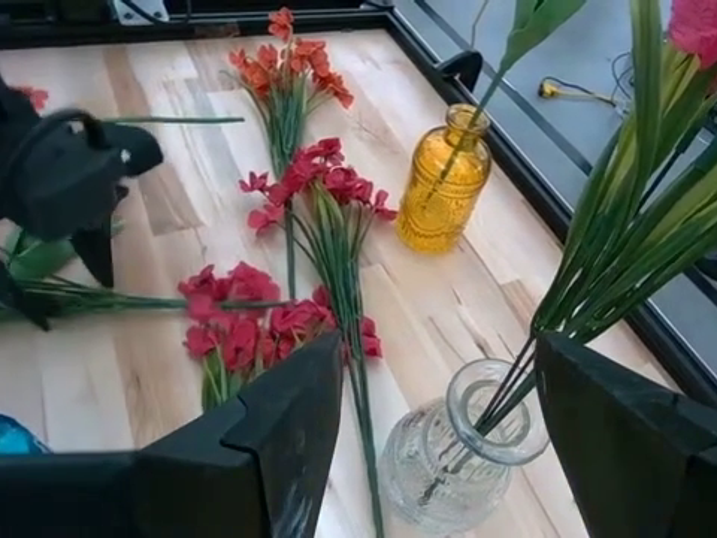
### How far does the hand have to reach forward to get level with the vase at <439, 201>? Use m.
It's 0.303 meters.

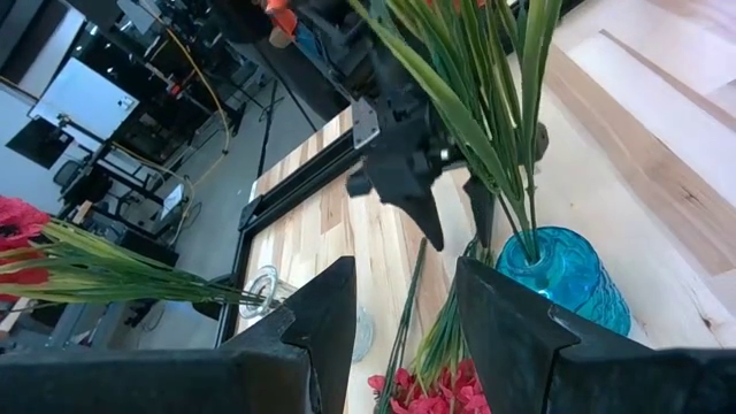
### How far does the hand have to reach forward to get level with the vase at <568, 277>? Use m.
It's 0.082 meters.

